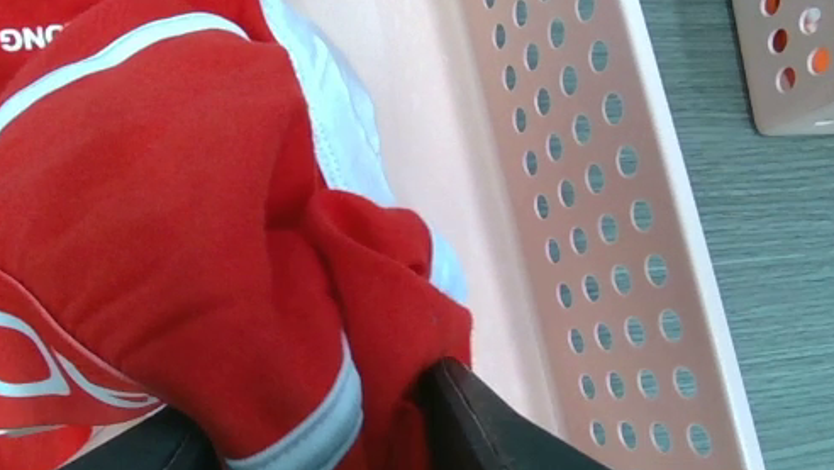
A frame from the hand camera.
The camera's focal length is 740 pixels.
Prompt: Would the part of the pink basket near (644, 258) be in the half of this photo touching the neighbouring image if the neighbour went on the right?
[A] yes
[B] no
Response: A

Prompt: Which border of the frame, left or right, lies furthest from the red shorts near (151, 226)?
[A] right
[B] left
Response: A

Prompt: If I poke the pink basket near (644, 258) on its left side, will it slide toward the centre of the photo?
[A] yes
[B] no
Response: B

